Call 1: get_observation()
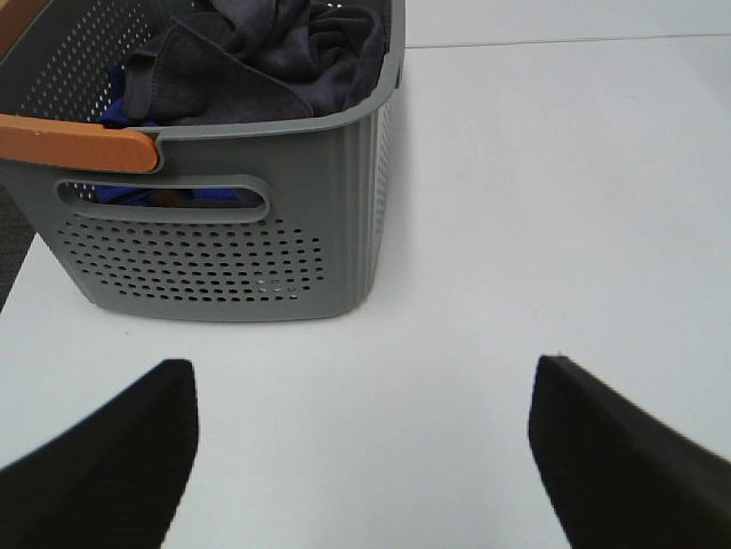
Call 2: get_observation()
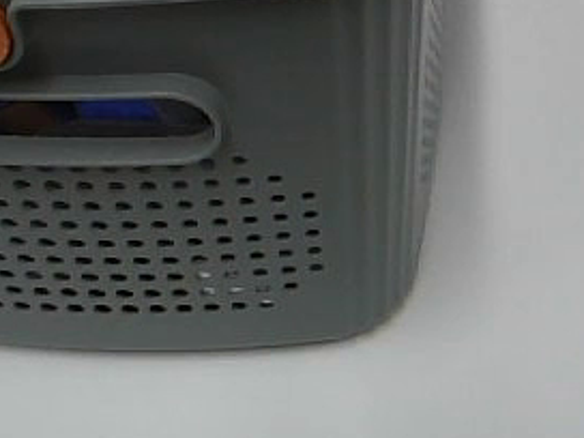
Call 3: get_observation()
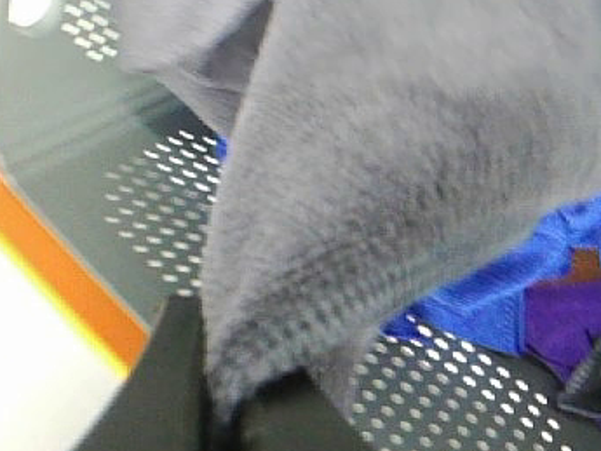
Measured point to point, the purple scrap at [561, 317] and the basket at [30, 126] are 10.8 inches apart.
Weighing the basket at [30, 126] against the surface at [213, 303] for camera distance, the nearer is the surface at [213, 303].
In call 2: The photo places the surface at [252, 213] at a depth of 14.3 inches.
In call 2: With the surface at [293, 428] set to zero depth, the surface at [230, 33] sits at -4.4 inches.
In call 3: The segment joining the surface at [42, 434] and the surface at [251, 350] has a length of 18.1 inches.
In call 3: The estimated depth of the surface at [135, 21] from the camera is 14.9 inches.
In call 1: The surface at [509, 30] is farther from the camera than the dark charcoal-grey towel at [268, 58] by 8.9 inches.
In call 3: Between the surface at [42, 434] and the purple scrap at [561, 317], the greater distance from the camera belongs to the surface at [42, 434].
